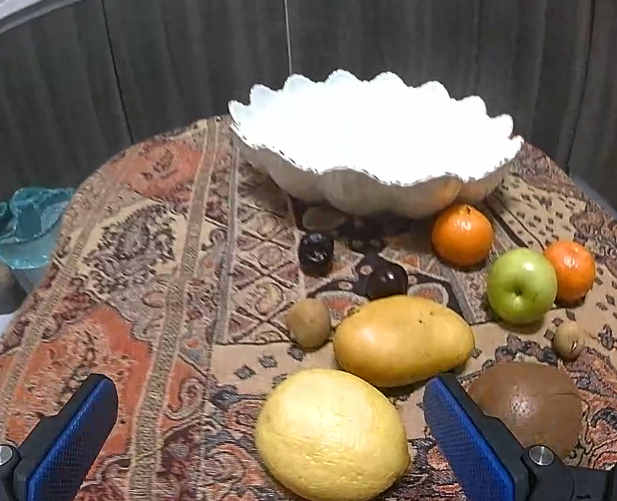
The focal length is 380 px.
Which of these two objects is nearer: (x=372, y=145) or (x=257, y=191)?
(x=257, y=191)

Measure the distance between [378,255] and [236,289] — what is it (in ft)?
0.35

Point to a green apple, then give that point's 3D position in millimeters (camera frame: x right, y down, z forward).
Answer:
(521, 285), at (128, 19, 196)

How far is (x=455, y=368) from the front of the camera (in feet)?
0.63

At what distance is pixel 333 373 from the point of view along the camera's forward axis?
0.14m

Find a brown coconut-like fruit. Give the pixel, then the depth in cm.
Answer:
[527,407], 12.4 cm

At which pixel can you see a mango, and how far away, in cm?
[403, 340], 17.0 cm

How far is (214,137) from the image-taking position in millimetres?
454

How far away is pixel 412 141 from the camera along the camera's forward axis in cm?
41.4

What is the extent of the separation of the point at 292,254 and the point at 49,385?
188 millimetres

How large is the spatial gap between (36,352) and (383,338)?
214mm

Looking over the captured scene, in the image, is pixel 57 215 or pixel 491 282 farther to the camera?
pixel 57 215

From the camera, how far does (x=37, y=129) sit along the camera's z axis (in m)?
0.75

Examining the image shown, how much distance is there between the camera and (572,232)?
289 mm

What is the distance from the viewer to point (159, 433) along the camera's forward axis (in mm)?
158

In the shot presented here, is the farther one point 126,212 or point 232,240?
point 126,212

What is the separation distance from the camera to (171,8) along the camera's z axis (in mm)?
638

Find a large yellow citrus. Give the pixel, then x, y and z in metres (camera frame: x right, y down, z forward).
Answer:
(332, 435), at (0.009, 0.063, 0.117)

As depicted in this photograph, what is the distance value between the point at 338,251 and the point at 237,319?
95 millimetres

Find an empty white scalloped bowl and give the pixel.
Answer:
(488, 161)

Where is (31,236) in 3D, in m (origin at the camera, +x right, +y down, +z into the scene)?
(-0.726, -0.047, 0.794)

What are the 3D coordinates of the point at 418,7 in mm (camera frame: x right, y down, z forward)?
(257, -541, 682)
